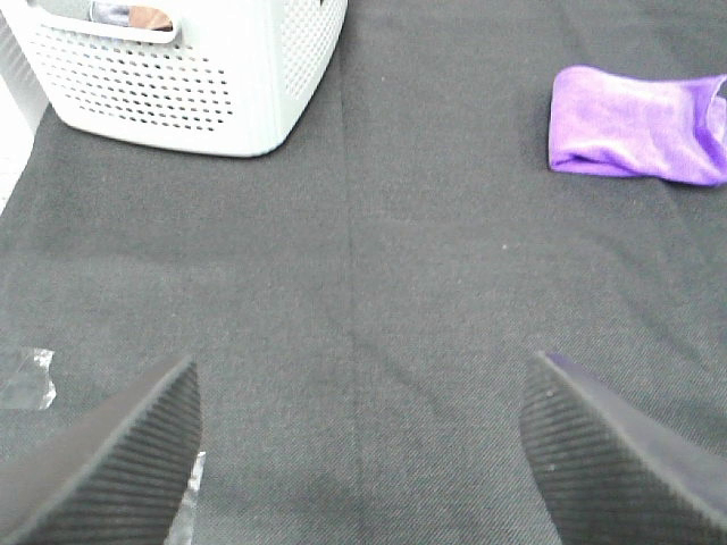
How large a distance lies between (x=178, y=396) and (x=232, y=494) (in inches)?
10.43

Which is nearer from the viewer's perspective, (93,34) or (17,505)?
(17,505)

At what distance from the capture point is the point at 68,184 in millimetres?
494

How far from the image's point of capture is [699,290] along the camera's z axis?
0.440 m

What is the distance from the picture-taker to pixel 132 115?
19.39 inches

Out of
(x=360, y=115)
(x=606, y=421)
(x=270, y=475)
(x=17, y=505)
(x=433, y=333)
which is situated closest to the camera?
(x=17, y=505)

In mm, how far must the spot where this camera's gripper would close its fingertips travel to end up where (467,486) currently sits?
259

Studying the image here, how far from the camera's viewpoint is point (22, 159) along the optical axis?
51.7cm

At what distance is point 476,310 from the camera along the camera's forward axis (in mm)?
423

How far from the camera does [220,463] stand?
34.9cm

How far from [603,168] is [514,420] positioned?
0.265m

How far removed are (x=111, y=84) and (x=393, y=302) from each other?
29.5 centimetres

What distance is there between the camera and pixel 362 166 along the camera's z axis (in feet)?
1.699

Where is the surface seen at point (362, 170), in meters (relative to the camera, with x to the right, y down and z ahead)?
(0.001, -0.071, 0.514)

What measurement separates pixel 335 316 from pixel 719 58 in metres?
0.547

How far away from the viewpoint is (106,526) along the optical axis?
79 mm

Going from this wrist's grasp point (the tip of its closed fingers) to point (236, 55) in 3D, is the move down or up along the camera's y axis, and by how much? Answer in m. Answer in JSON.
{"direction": "up", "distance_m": 0.179}

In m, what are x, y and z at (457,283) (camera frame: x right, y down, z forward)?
(0.075, 0.028, 0.438)

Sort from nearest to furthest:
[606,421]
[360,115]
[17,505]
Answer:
[17,505], [606,421], [360,115]

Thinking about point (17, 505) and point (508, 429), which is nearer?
point (17, 505)

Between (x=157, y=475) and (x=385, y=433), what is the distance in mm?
282

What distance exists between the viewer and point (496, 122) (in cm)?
56.1

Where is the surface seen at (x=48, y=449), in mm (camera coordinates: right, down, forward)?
(-45, 29, 81)

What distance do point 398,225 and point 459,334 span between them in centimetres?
11.2

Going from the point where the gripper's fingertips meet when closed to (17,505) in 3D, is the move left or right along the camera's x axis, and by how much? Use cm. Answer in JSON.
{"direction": "left", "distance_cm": 4.0}

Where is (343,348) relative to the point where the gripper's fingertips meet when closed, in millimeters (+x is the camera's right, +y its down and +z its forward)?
(-13, 40, 280)

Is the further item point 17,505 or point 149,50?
point 149,50
